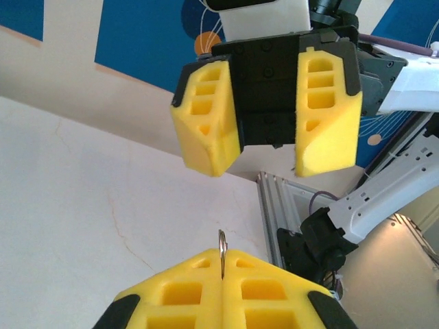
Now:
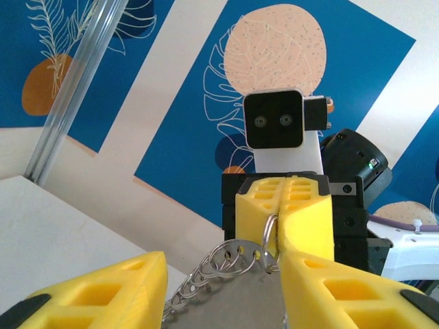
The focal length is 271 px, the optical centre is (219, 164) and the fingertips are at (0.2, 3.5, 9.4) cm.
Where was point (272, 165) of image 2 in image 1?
[248, 29]
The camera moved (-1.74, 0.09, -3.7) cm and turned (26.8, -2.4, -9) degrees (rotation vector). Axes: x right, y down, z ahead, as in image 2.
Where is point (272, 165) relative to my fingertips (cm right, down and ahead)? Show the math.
In image 1: (248, 29)
Lens distortion: small
Corrected for the turn = (248, 29) rotated by (-26.8, 2.4, 9) degrees = (265, 171)
Disparity in x = 265 − 272 = -7 px, too small to triangulate
Depth ≈ 21.1 cm
Right of the camera = (x − centre x) × depth / focal length = (272 − 219) × 21.1 / 271 = 4.1 cm
Down from the camera = (y − centre y) × depth / focal length = (165 − 164) × 21.1 / 271 = 0.1 cm
Offset = (right, down, depth) − fingertips = (4.1, 0.1, 21.1) − (0.2, 3.5, 9.4) = (3.9, -3.4, 11.7) cm
Between the fingers? no
